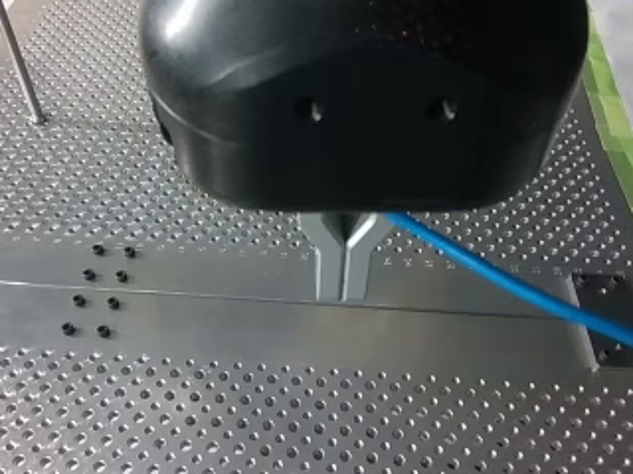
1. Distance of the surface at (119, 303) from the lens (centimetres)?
Around 53.0 cm.
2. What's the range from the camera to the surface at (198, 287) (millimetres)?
Somewhere near 547 mm.
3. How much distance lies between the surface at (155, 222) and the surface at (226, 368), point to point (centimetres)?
The distance is about 18.6 cm.
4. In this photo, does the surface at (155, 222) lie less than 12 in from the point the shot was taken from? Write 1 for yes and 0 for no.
0
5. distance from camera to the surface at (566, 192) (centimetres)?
Looks like 65.2 cm.
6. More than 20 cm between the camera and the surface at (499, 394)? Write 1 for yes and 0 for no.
1
